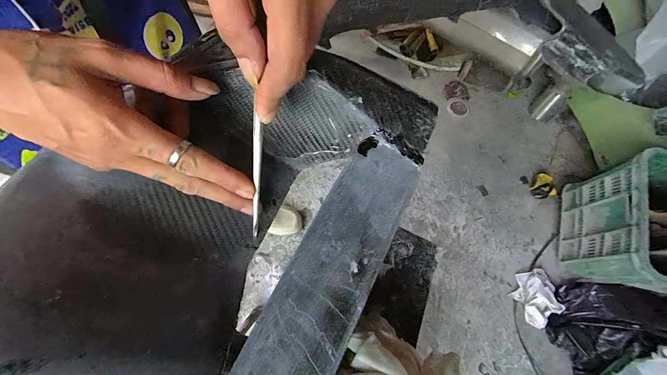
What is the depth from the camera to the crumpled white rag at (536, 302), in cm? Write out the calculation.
Edges: (515, 275), (547, 323)
Physical size across the view: about 18.4 cm
Apparent size = sqrt((547 - 515)^2 + (323 - 275)^2) = 58 px
Focal length: about 300 px
Depth = focal length * physical size / apparent size = 300 * 18.4 / 58 = 95.2 cm
